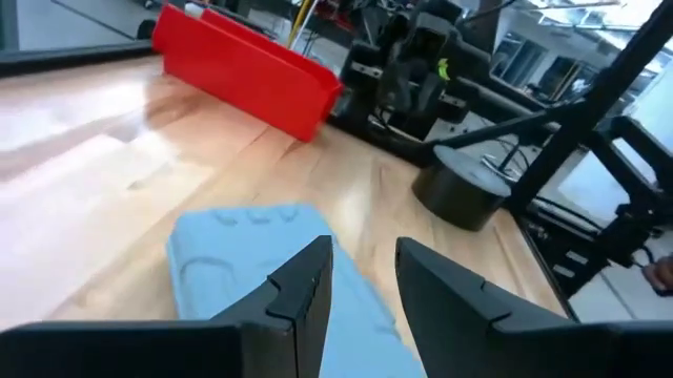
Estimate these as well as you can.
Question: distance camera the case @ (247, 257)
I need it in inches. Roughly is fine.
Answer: It's 9 in away.

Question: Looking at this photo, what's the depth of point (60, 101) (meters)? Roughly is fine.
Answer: Maybe 0.37 m.

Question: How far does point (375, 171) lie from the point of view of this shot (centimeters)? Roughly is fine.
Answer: It's about 57 cm away.

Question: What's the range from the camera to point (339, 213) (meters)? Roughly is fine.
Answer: It's roughly 0.42 m from the lens.

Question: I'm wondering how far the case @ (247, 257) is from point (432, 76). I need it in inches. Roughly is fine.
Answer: Somewhere around 14 in.

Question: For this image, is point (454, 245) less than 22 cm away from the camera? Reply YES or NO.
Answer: NO.

